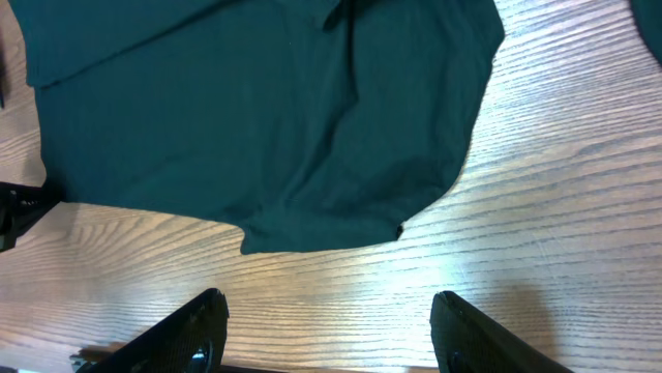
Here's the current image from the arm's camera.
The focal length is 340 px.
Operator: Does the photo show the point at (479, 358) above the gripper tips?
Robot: No
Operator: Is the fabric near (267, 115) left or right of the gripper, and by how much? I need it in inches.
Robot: Left 2.4 in
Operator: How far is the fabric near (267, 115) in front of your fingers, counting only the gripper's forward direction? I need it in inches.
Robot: 10.3 in
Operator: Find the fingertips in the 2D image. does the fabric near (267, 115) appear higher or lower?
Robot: Higher
